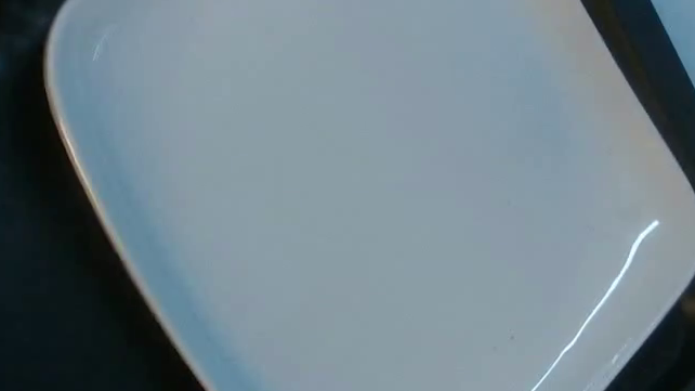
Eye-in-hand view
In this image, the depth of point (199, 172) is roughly 33.8 centimeters.
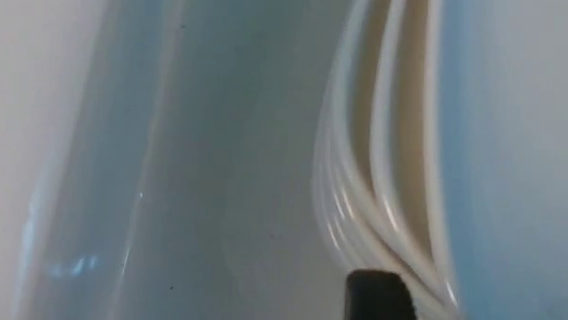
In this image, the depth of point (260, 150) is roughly 24.2 centimeters.
